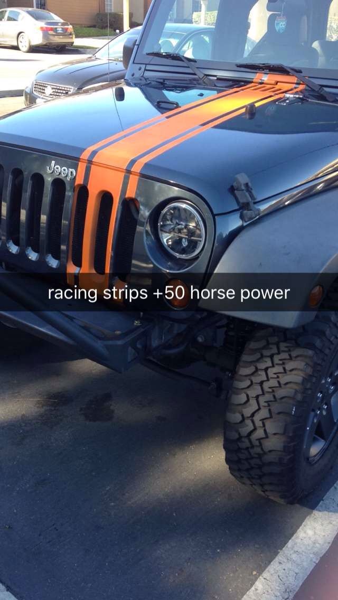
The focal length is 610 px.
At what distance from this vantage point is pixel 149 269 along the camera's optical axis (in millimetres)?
2318

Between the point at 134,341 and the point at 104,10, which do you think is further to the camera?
the point at 104,10

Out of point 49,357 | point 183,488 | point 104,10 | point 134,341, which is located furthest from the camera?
point 104,10

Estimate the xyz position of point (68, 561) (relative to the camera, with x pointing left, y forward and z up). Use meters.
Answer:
(0.38, 2.33, -1.00)

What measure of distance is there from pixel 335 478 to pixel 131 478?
3.10 feet

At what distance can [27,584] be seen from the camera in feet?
7.28

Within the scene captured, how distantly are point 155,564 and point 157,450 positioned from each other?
703mm

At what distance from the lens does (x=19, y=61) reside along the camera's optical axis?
66.1ft

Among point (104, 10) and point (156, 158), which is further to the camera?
point (104, 10)

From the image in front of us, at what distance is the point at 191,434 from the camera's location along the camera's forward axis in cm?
311

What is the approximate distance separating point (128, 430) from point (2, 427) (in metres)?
0.63

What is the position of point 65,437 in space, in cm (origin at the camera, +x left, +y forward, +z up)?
(51, 304, -68)

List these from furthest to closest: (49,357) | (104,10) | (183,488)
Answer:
(104,10)
(49,357)
(183,488)

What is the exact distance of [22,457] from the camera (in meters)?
2.89

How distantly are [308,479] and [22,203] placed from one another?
5.51ft

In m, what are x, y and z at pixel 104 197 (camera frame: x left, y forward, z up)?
(0.25, 2.41, 0.40)

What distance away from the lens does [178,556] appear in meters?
2.37

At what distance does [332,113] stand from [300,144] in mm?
481

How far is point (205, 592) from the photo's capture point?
2219 mm

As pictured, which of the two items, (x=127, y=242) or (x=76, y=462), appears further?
(x=76, y=462)

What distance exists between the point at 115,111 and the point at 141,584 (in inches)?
79.6

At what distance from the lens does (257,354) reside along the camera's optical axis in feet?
7.72

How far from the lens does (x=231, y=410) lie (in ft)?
7.97
